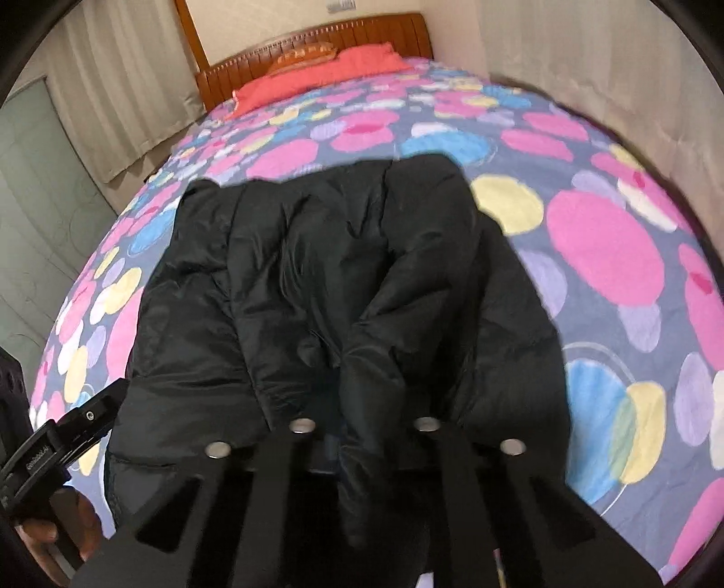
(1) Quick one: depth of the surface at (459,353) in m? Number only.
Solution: 0.148
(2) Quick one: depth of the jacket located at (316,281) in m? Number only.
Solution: 0.158
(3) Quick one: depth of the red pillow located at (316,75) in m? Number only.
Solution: 0.966
